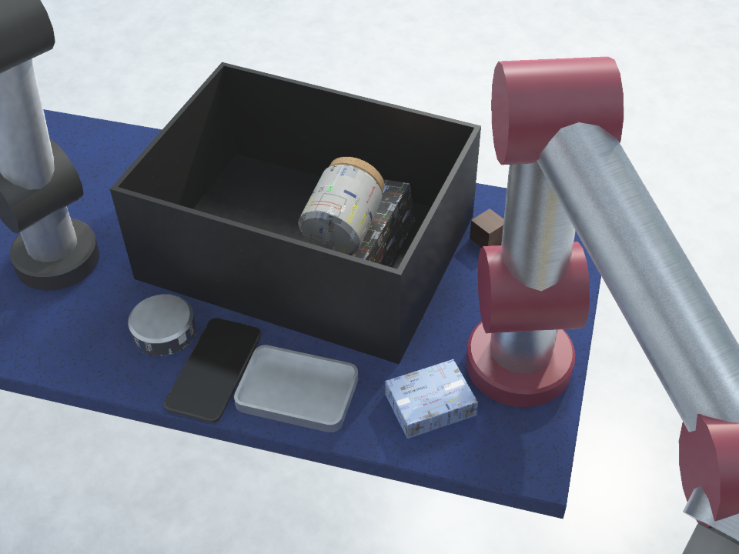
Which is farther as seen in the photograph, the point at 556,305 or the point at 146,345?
the point at 146,345

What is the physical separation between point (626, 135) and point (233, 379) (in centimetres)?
175.9

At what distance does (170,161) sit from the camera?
137.2 cm

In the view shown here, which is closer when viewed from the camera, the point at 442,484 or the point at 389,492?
the point at 442,484

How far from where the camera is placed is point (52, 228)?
1322mm

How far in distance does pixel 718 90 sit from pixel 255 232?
2.038 metres

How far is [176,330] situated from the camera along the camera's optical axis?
1273mm

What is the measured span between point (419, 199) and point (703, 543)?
72.8 cm

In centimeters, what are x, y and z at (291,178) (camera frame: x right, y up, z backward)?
(-12.1, 15.3, -152.2)

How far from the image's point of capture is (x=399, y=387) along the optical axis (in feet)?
3.986

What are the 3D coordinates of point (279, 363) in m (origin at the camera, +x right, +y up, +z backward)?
(-0.117, -0.112, -1.275)

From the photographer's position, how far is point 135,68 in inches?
115.15

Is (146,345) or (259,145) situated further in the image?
(259,145)

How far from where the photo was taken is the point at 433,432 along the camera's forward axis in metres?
1.204

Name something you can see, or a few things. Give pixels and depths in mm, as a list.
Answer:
- box (430, 398): 1203 mm
- jar (342, 205): 1244 mm

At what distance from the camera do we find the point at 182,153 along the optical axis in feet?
4.580

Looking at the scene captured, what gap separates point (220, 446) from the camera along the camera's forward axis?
202.0 cm

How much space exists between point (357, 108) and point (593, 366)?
1.007 meters
